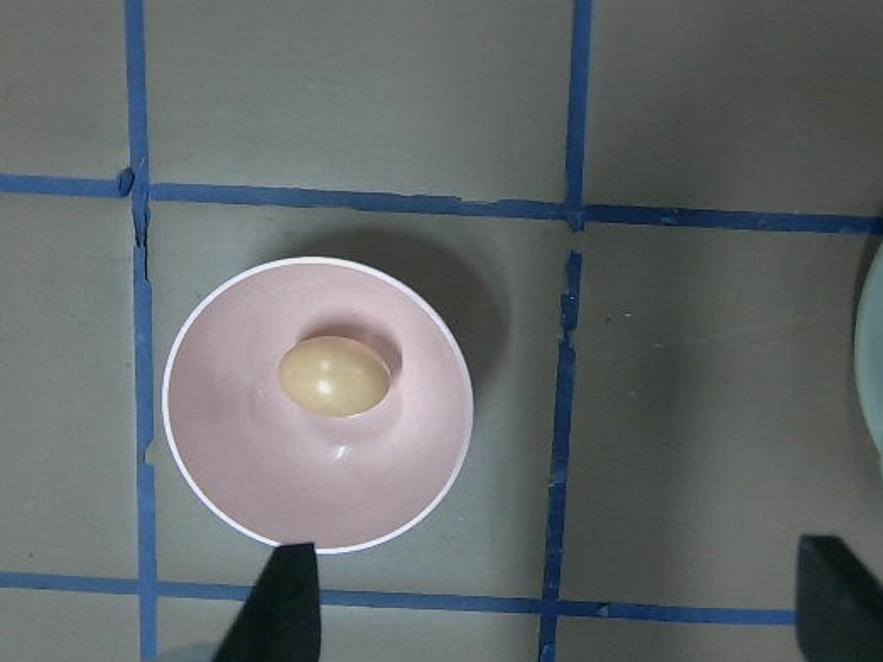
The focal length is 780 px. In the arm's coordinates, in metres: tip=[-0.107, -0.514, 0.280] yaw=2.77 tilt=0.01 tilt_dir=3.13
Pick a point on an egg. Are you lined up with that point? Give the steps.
Egg: pixel (335, 377)
Going straight down, the gripper lands at: (510, 327)
Error right in the picture: about -0.092 m
Error up in the picture: about -0.018 m
Picture right, in the arm's axes = (cos(yaw), sin(yaw)) = (cos(2.77), sin(2.77)) = (-0.932, 0.363)
Picture up, in the arm's axes = (-sin(yaw), cos(yaw)) = (-0.363, -0.932)
Move = error right * picture right + error up * picture up = -0.092 * (-0.932, 0.363) + (-0.018) * (-0.363, -0.932) = (0.092, -0.017) m
New position = tip + move = (-0.107, -0.514) + (0.092, -0.017) = (-0.015, -0.531) m
Distance to move = sqrt(0.092^2 + (-0.017)^2) = 0.094 m
Lined up (within 0.02 m)? 0.094 >= 0.02, so no
